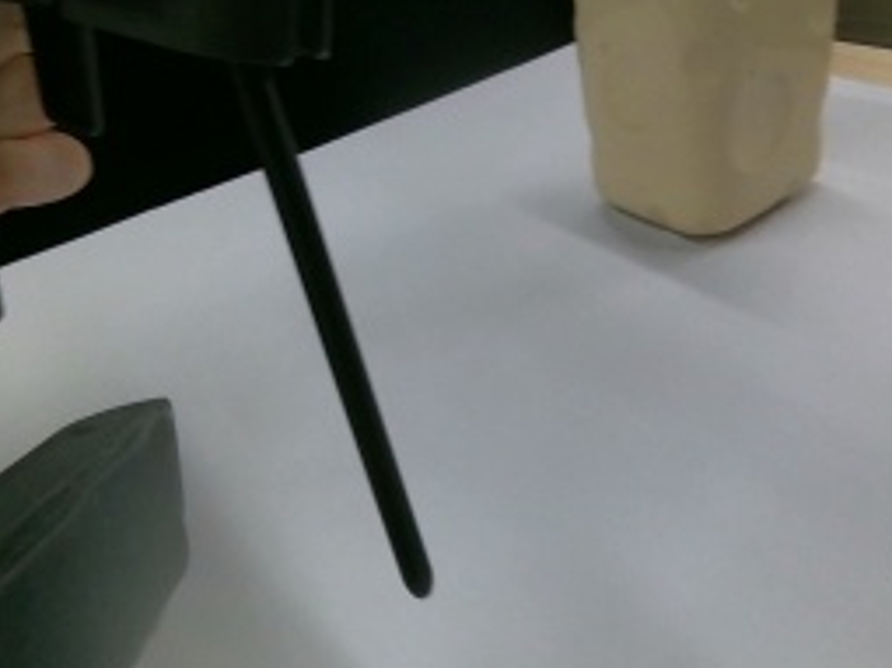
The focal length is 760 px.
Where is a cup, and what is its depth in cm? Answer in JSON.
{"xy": [704, 33], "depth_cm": 26.6}
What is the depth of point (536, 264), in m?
0.339
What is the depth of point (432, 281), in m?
0.345
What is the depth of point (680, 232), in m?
0.329
